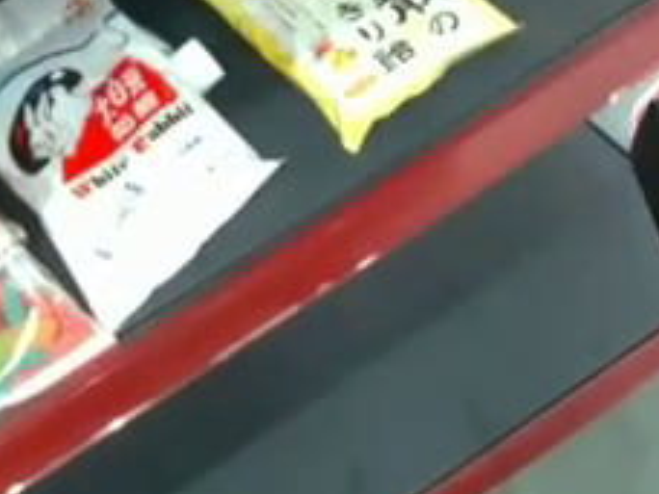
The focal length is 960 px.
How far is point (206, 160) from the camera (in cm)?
56.5
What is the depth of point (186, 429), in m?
0.915
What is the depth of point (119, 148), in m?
0.570
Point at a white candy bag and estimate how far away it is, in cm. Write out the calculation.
Pixel: (53, 85)
Endpoints: (19, 192), (169, 53)
Size in pixels = √((169 − 19)² + (192 − 53)²) = 205 px
Physical size ≈ 12.7 cm
Depth = focal length × physical size ÷ size in pixels = 960 × 12.7 ÷ 205 = 59.5 cm
